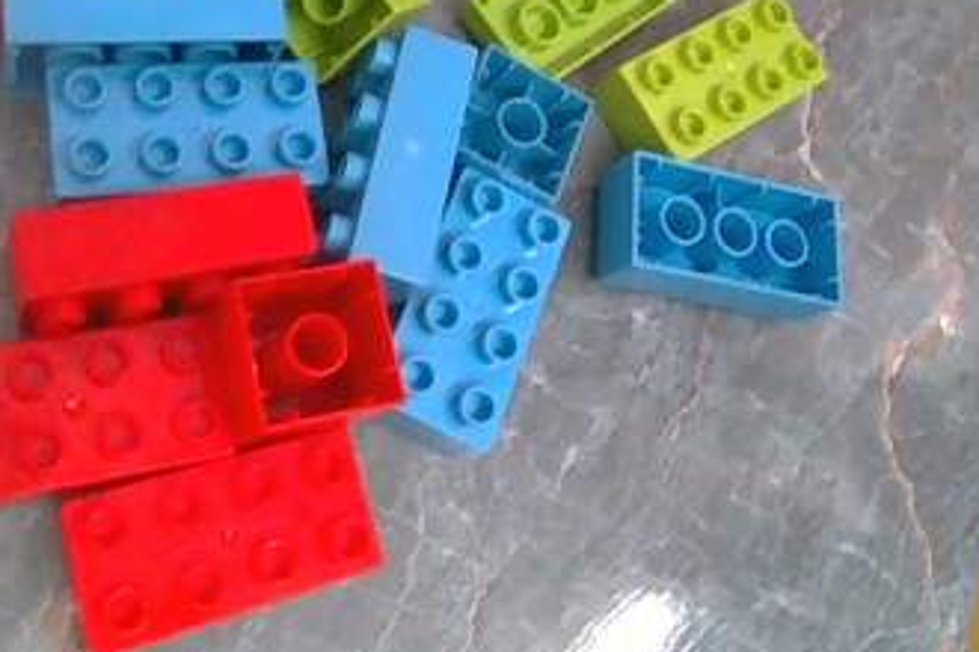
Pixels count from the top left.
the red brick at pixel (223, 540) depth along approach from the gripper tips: 0.11 m
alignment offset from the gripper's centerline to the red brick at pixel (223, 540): Left by 0.04 m / down by 0.11 m
